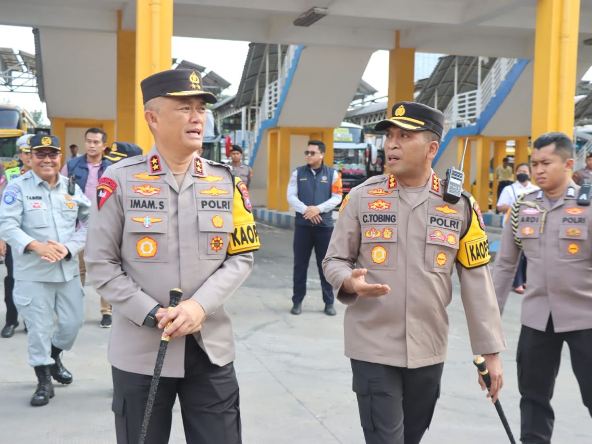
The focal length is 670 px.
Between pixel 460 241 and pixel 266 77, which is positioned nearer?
pixel 460 241

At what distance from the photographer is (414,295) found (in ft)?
8.97

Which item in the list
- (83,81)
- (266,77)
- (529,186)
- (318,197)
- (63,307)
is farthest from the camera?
(266,77)

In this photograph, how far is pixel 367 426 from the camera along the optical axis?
2681 millimetres

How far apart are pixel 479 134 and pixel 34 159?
15939mm

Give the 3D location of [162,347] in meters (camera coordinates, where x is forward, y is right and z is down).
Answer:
(2.26, -0.45, 0.42)

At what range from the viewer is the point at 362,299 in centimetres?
280

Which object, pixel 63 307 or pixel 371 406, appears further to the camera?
pixel 63 307

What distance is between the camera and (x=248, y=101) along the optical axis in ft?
81.4

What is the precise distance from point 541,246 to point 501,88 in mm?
14448

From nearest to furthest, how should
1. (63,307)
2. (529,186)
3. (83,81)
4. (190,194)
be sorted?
(190,194) < (63,307) < (529,186) < (83,81)

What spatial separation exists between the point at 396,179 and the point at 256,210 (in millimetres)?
17484

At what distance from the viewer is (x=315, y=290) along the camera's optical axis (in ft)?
28.5

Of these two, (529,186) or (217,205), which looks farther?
(529,186)

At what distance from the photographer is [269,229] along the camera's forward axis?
16.3m

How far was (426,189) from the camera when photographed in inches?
111

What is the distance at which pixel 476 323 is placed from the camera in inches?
109

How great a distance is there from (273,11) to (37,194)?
7.88 metres

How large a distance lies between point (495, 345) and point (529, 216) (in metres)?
1.17

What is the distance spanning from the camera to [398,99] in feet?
46.7

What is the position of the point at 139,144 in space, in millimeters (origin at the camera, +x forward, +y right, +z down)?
(8196, -1912, -948)

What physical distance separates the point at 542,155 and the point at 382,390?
1.68m

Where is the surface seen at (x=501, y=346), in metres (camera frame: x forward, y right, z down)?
(2.76, 0.84, 0.51)
